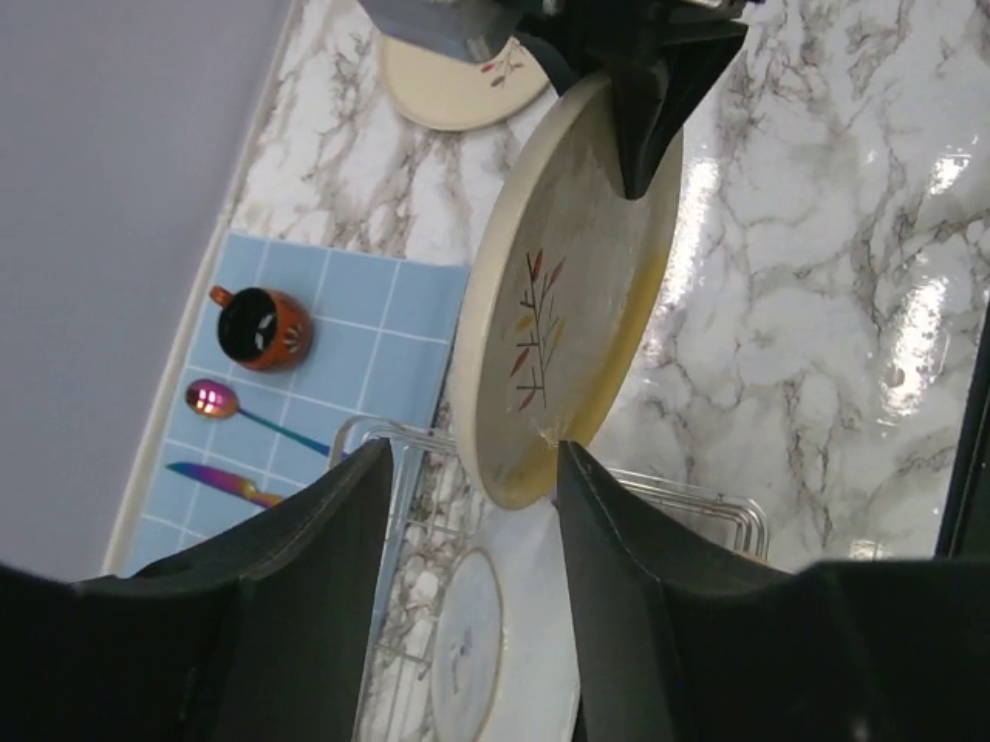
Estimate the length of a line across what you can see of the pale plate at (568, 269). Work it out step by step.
Real size ≈ 15.4 cm
Opposite edges: (490, 497), (614, 137)
Apparent size = √((614 - 490)² + (497 - 137)²) = 381 px
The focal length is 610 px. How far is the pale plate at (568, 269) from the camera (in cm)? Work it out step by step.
Distance from the camera = focal length · real size / apparent size = 610 · 15.4 / 381 = 24.7 cm
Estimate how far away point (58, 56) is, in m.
0.500
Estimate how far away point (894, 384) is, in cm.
44.0
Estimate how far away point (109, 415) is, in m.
0.627
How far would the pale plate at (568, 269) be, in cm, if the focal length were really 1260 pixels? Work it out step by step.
Distance from the camera = focal length · real size / apparent size = 1260 · 15.4 / 381 = 50.9 cm
